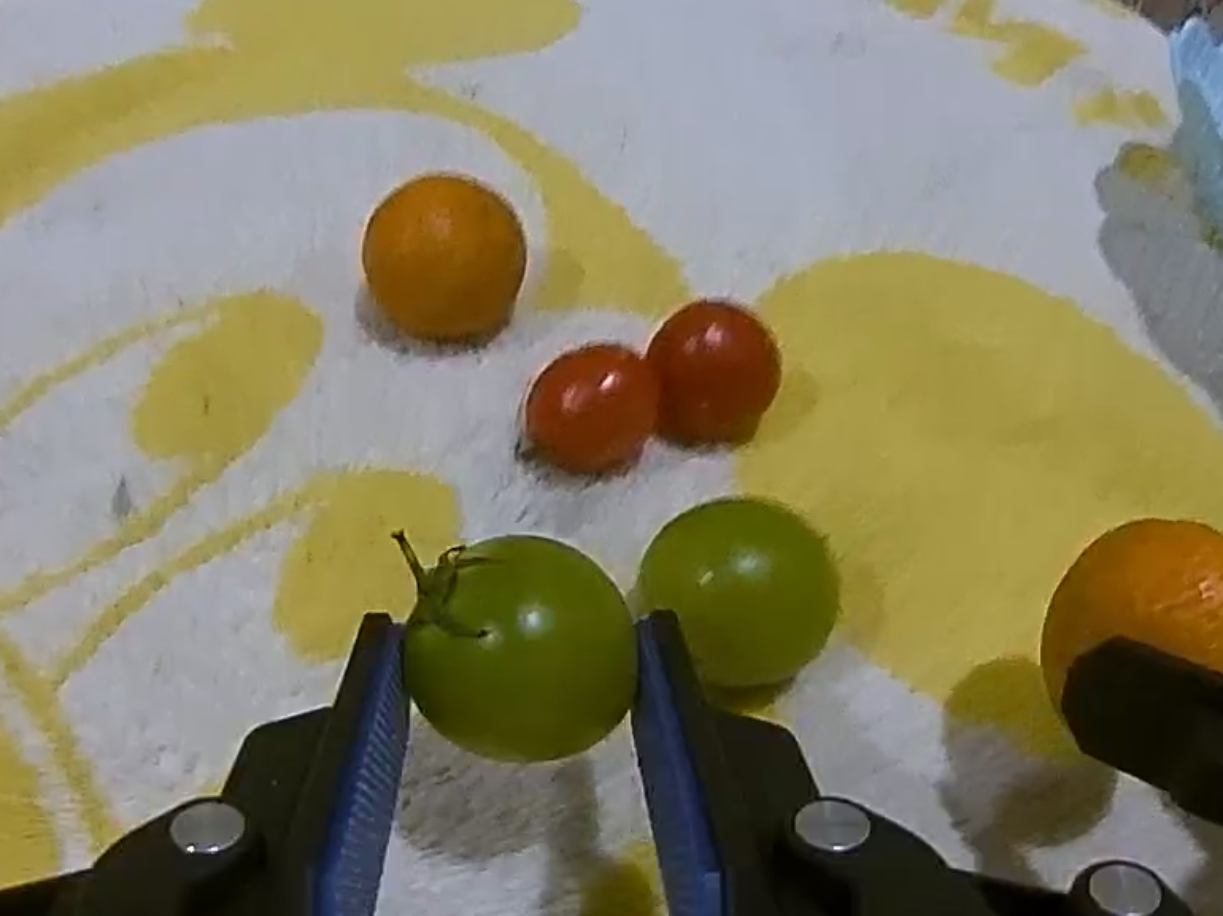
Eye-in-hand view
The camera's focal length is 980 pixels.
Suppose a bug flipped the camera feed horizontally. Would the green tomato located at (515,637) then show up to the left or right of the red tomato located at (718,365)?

right

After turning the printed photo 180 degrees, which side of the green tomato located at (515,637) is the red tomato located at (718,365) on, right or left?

left

